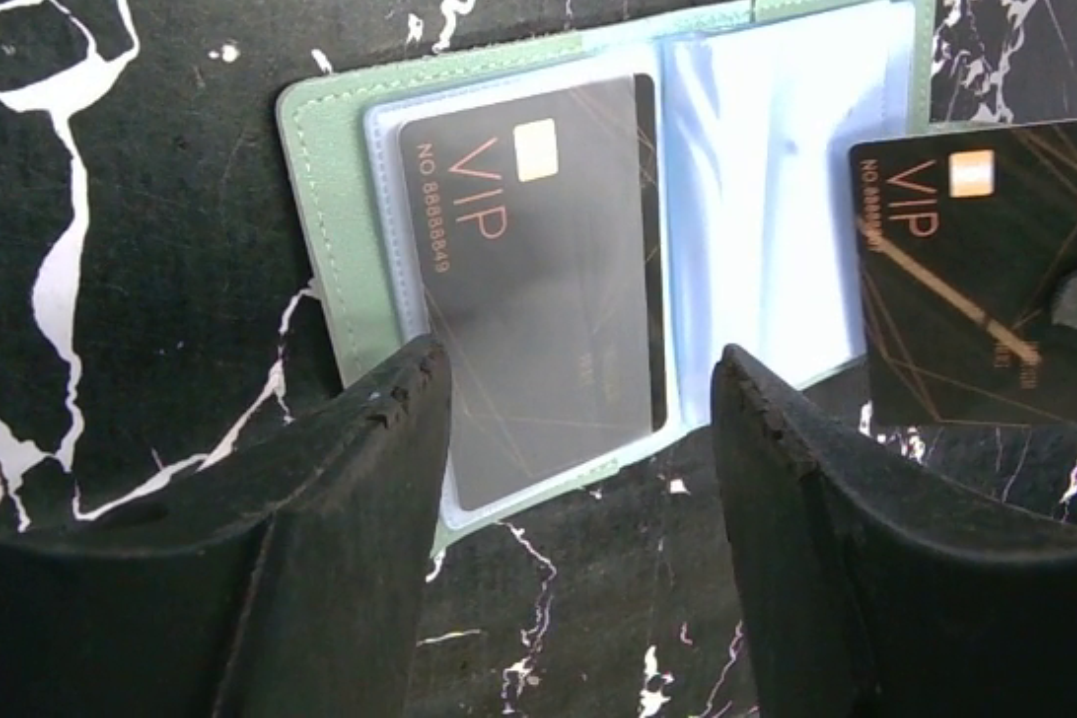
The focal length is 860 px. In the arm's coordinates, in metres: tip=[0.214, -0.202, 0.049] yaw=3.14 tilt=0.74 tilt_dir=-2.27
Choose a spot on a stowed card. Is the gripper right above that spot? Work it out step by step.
Stowed card: at (979, 204)
Going straight down, the gripper lands at: (513, 305)
Error right in the image ≈ 0.104 m
Error up in the image ≈ 0.013 m
Image right, in the arm's axes = (cos(yaw), sin(yaw)) = (cos(3.14), sin(3.14)) = (-1.000, 0.002)
Image up, in the arm's axes = (-sin(yaw), cos(yaw)) = (-0.002, -1.000)
Move = error right × image right + error up × image up = 0.104 × (-1.000, 0.002) + 0.013 × (-0.002, -1.000) = (-0.104, -0.013) m
Goal = tip + move = (0.214, -0.202) + (-0.104, -0.013) = (0.110, -0.215) m
Length of the move = √((-0.104)² + (-0.013)²) = 0.105 m
Lined up (within 0.02 m)? 0.105 ≥ 0.02, so no
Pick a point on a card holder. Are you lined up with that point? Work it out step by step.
Card holder: at (788, 71)
Going straight down, the gripper lands at: (513, 305)
Error right in the image ≈ 0.066 m
Error up in the image ≈ 0.042 m
Image right, in the arm's axes = (cos(yaw), sin(yaw)) = (cos(3.14), sin(3.14)) = (-1.000, 0.002)
Image up, in the arm's axes = (-sin(yaw), cos(yaw)) = (-0.002, -1.000)
Move = error right × image right + error up × image up = 0.066 × (-1.000, 0.002) + 0.042 × (-0.002, -1.000) = (-0.066, -0.042) m
Goal = tip + move = (0.214, -0.202) + (-0.066, -0.042) = (0.148, -0.244) m
Length of the move = √((-0.066)² + (-0.042)²) = 0.078 m
Lined up (within 0.02 m)? 0.078 ≥ 0.02, so no
